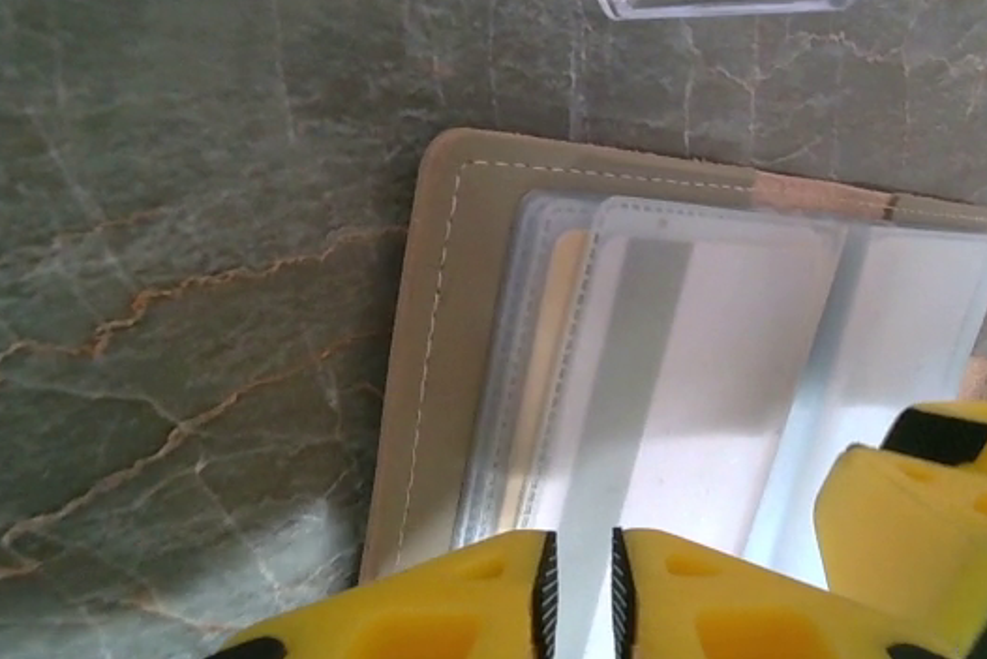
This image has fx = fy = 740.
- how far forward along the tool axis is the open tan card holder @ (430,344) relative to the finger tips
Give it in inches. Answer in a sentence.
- In the pointing direction, the distance still to close between the jaws and the open tan card holder @ (430,344) is 0.5 in.
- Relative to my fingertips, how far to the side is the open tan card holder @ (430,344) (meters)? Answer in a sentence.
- The side-to-side move that centers the gripper on the open tan card holder @ (430,344) is 0.020 m left.
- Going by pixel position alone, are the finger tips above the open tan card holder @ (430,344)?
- No.
